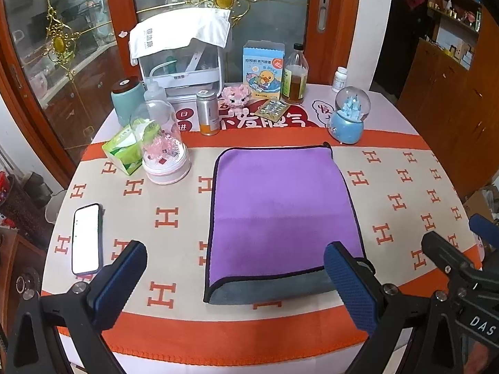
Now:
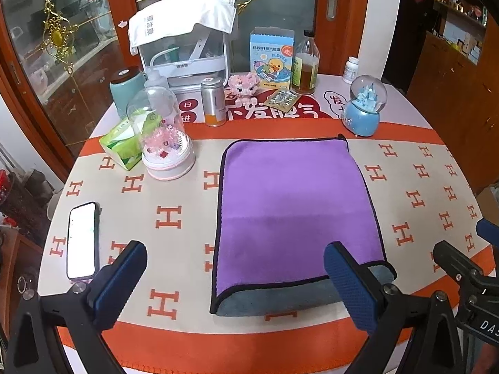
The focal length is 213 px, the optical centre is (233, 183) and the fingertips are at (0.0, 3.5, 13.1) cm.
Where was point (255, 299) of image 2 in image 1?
[243, 290]
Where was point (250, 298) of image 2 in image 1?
[239, 289]
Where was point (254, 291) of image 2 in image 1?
[242, 282]
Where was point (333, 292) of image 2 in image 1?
[315, 285]
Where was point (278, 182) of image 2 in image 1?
[266, 186]
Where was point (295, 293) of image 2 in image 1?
[279, 285]
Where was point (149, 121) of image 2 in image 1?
[149, 129]
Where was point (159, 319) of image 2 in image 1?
[158, 309]
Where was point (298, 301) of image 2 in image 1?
[283, 292]
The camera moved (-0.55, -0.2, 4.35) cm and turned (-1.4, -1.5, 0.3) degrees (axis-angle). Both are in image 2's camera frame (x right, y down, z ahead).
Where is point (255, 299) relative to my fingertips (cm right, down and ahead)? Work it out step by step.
In image 1: (243, 290)
Lens distortion: too large to triangulate
Depth by eye ≈ 25.6 cm
Right of the camera ≈ 3.0 cm
Down from the camera ≈ 15.8 cm
From the fingertips = (right, down, depth) - fingertips = (3.0, 15.8, 25.6) - (0.0, 3.5, 13.1) = (3.0, 12.3, 12.5) cm
Between the fingers? no
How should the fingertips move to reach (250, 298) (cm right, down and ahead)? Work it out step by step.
In image 1: (239, 289)
Lens distortion: too large to triangulate
Depth by eye ≈ 25.7 cm
Right of the camera ≈ 2.3 cm
Down from the camera ≈ 15.7 cm
From the fingertips = (right, down, depth) - fingertips = (2.3, 15.7, 25.7) - (0.0, 3.5, 13.1) = (2.3, 12.2, 12.6) cm
Between the fingers? no
